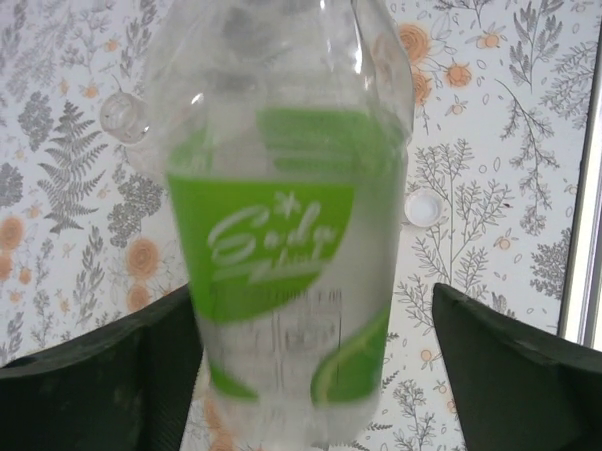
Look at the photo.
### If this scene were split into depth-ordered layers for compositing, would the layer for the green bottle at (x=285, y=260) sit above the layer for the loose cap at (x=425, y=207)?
yes

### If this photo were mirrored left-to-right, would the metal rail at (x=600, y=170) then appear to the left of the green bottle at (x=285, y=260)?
yes

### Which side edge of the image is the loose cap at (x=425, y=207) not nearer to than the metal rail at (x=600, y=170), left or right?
right

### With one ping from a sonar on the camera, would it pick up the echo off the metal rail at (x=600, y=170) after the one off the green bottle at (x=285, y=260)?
yes

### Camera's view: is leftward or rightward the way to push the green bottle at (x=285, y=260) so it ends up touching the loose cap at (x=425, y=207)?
rightward

